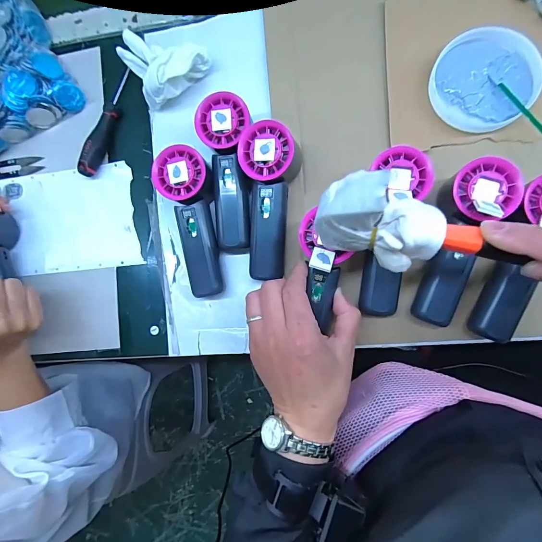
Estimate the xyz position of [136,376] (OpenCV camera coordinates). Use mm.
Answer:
(-279, 219, 681)

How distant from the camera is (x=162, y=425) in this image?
1.126 metres

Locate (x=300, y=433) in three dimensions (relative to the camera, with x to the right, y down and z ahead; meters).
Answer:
(0.025, 0.139, 0.281)

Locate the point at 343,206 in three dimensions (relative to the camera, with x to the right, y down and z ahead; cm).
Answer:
(4.4, -3.9, 19.9)

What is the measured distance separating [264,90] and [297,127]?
59 millimetres

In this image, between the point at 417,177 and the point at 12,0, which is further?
the point at 12,0

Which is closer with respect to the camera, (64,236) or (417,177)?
(417,177)

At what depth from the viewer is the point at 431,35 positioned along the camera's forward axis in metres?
0.360

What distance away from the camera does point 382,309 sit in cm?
32.0

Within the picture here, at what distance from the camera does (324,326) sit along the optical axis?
32.1 cm

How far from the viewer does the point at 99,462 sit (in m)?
0.423

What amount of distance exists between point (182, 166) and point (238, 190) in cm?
6.1

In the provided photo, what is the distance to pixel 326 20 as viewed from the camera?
0.361 metres

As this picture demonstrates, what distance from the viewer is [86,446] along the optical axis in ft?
1.293

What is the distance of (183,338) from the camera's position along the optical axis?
15.07 inches

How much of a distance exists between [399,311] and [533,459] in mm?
169

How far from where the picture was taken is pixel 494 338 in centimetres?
30.2

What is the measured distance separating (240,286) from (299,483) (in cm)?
19.9

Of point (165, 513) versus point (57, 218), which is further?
point (165, 513)

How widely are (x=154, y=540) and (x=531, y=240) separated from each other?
54.94 inches

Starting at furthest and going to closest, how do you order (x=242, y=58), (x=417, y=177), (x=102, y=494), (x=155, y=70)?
(x=102, y=494) > (x=242, y=58) > (x=155, y=70) > (x=417, y=177)

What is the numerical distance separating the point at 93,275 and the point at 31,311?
0.257ft

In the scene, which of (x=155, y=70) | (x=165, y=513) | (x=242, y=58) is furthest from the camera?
(x=165, y=513)
